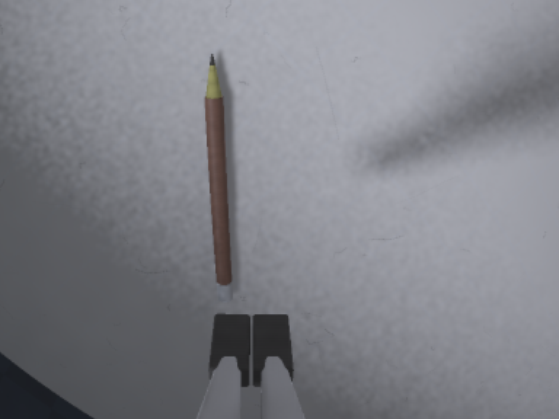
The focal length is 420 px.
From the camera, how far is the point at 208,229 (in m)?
0.20

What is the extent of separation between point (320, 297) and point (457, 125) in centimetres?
11.2

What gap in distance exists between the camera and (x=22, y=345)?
240 mm

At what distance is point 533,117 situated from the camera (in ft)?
0.60

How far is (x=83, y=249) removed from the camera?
0.20 meters

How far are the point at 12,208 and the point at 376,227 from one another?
7.39 inches

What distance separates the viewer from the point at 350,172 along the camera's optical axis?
19.1cm

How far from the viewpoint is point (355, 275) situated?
0.22 metres

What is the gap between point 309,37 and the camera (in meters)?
0.16

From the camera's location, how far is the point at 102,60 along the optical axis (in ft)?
0.52

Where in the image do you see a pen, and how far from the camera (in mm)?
(219, 184), 181 mm

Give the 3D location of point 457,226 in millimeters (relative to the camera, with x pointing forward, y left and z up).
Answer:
(210, -94, -11)

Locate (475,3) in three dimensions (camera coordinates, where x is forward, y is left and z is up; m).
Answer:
(0.157, -0.089, 0.087)
